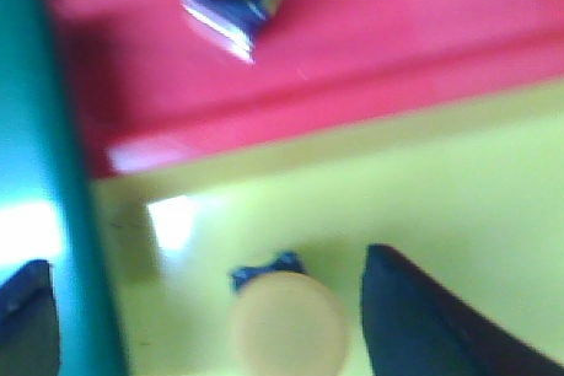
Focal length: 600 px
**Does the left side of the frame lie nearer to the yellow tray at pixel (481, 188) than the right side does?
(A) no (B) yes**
A

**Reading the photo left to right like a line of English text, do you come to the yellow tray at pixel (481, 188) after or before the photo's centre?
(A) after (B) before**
A

